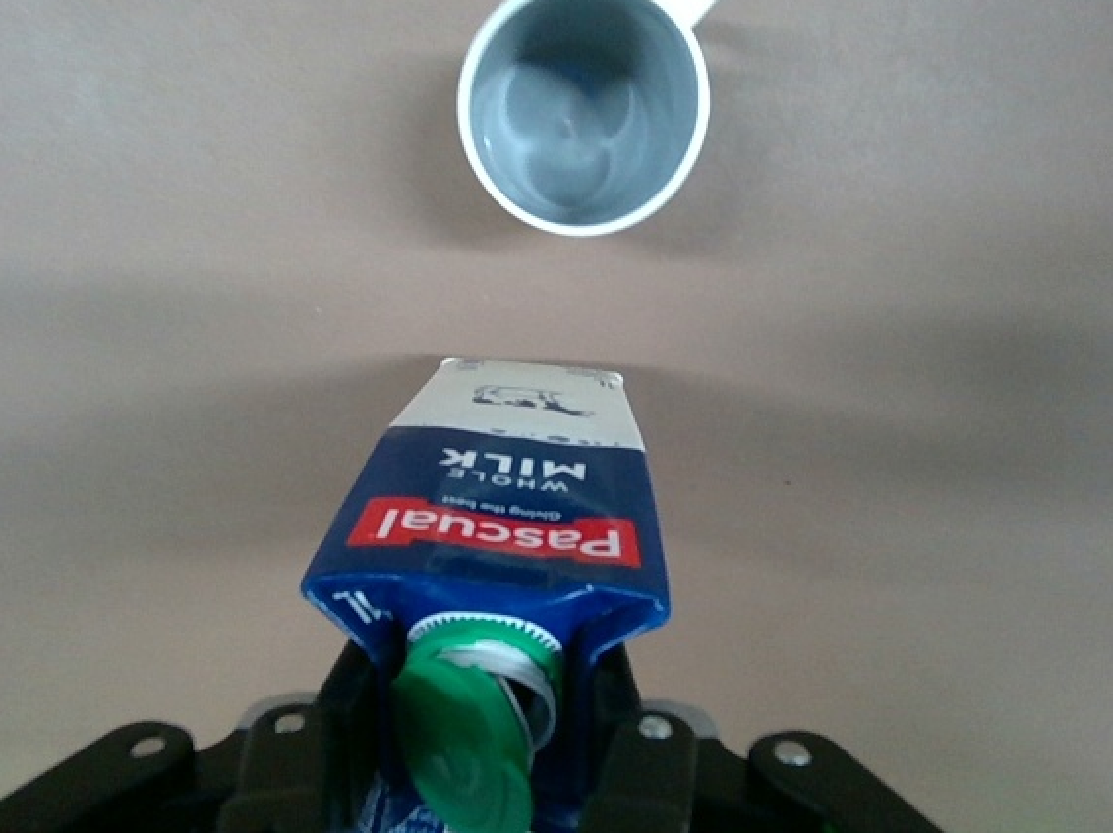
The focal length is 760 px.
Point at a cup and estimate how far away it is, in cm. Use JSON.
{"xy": [585, 85], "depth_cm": 32.7}
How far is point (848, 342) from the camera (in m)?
0.36
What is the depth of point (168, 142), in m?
0.34
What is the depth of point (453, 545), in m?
0.14
